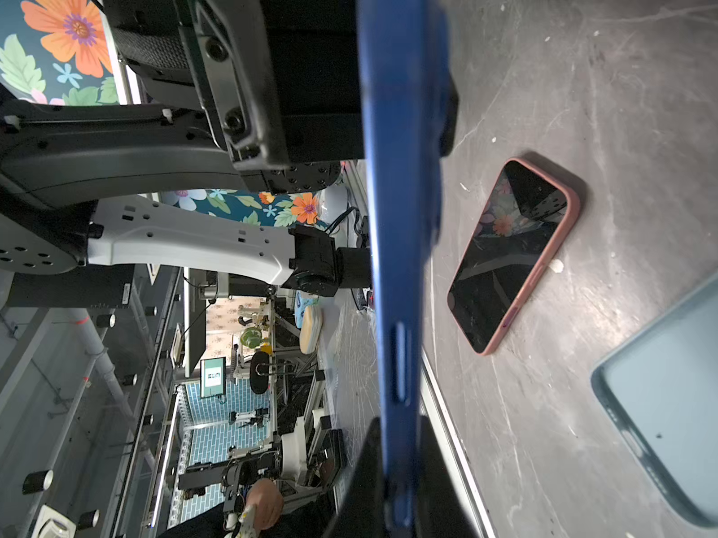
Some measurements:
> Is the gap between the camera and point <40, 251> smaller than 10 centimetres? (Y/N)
N
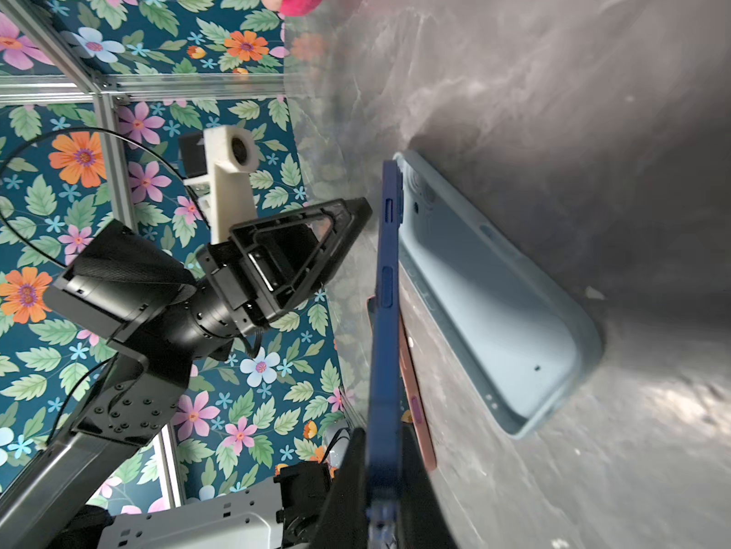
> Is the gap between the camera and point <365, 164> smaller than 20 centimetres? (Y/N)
N
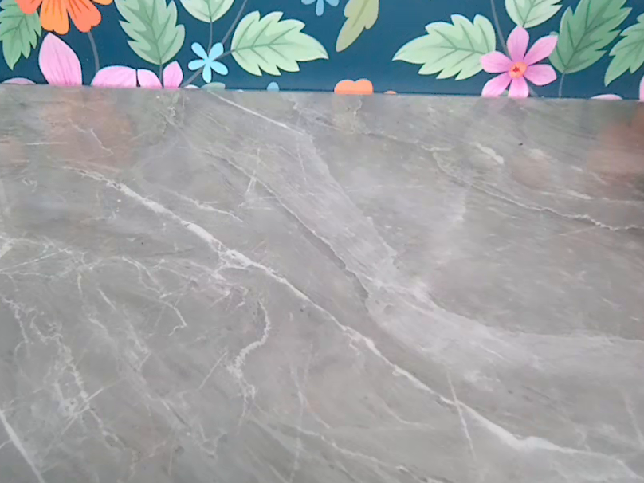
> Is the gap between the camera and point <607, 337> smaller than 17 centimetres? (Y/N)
N
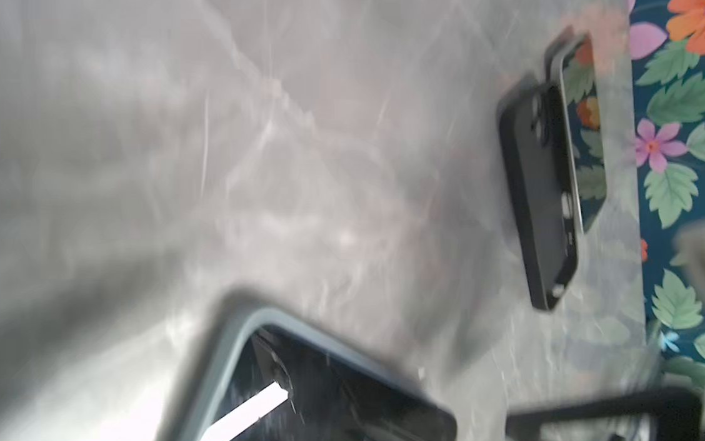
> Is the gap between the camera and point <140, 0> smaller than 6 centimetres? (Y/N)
N
